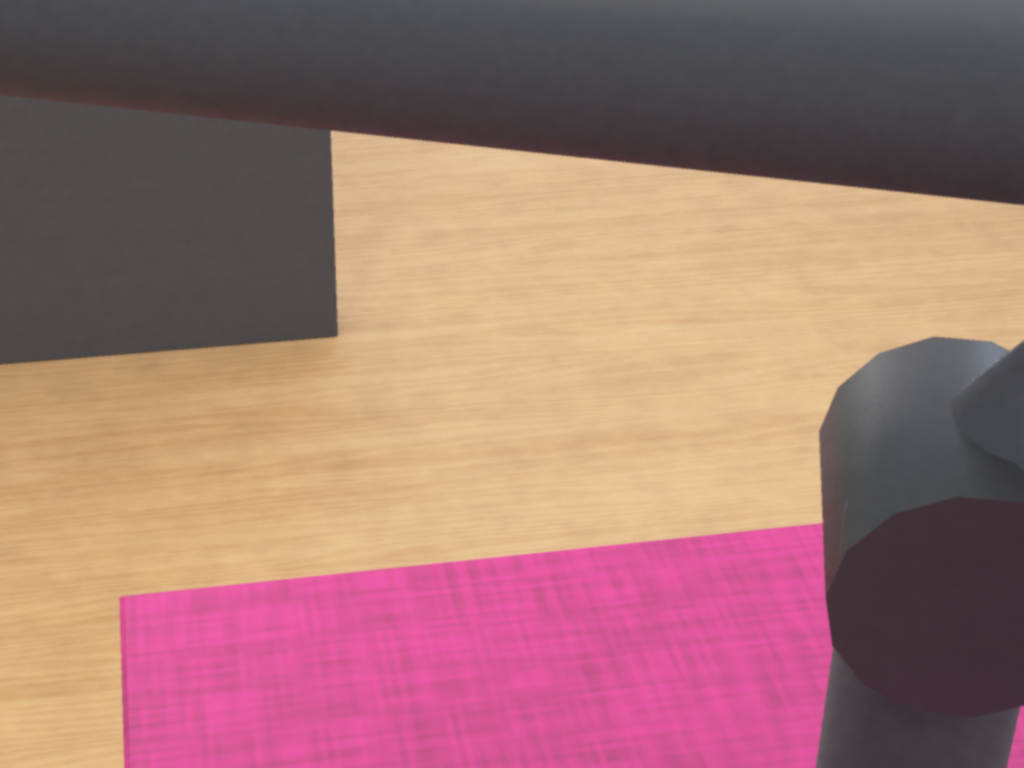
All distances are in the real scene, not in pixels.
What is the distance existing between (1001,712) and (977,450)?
0.064 m

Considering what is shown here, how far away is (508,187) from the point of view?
2.912m

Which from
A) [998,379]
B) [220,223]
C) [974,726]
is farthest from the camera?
[220,223]

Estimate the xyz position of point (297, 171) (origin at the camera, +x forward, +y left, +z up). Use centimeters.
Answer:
(237.3, 27.3, 27.0)

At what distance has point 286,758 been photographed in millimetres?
560

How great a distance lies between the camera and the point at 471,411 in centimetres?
237.0

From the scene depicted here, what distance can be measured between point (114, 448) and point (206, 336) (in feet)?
0.823

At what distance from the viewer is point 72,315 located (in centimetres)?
242.0

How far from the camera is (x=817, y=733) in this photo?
0.574 meters

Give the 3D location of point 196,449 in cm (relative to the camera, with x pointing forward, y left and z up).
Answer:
(228.6, 38.7, -8.0)

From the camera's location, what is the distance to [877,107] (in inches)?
13.59

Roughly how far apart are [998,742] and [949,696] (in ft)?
0.105

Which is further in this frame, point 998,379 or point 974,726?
point 974,726

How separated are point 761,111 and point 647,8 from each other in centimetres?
3.1

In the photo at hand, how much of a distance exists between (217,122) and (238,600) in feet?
5.779

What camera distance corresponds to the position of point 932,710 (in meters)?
0.369

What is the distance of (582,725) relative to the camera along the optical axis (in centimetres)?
57.5

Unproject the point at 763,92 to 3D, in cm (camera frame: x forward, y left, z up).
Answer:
(35.3, -4.8, 5.5)

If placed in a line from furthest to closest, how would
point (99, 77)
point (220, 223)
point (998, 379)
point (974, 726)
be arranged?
point (220, 223) → point (99, 77) → point (974, 726) → point (998, 379)

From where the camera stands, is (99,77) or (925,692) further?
(99,77)

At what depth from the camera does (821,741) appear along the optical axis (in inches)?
16.26

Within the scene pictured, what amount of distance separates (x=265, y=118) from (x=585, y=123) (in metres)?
0.079

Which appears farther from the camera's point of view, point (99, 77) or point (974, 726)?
point (99, 77)
